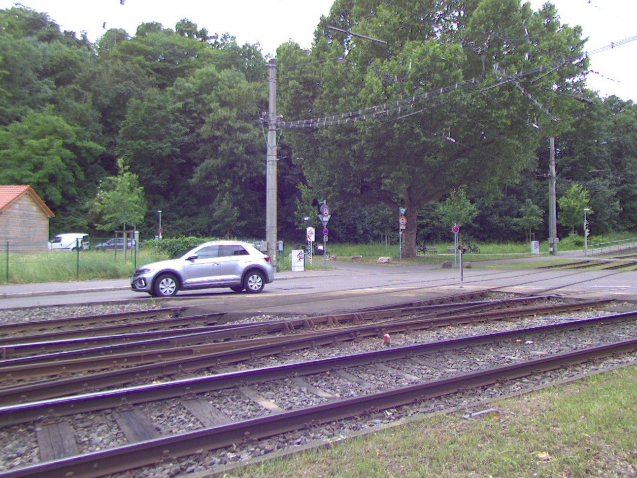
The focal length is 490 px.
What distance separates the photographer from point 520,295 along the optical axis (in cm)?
1363

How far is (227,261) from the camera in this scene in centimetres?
1429

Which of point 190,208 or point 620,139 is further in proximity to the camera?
point 620,139

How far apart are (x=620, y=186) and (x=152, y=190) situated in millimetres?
57043

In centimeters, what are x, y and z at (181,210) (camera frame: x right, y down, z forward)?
(-1561, -318, 5480)

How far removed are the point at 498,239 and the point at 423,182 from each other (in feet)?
89.2

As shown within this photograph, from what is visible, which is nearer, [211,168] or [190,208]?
[211,168]

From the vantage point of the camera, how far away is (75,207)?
168ft

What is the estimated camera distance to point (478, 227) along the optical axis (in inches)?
2501

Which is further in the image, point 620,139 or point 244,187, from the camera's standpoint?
point 620,139

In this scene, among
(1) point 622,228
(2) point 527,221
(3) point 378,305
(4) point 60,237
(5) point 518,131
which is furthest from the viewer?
(1) point 622,228

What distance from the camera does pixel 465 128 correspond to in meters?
29.3

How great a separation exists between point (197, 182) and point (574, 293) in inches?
1771

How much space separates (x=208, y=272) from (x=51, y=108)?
48894mm

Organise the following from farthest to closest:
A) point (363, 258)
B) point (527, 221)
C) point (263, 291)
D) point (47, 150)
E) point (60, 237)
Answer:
point (527, 221) > point (47, 150) > point (60, 237) > point (363, 258) > point (263, 291)

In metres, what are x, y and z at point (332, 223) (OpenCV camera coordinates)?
(1.64, -1.84, 58.90)

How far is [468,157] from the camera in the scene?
4051cm

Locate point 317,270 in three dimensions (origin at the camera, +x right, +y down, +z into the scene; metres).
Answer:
(-0.07, 1.55, 24.97)

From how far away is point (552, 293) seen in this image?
14173 mm

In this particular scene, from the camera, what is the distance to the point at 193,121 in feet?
178

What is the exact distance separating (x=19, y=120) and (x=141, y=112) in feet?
47.8

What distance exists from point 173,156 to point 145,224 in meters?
7.64

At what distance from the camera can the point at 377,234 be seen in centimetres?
6039
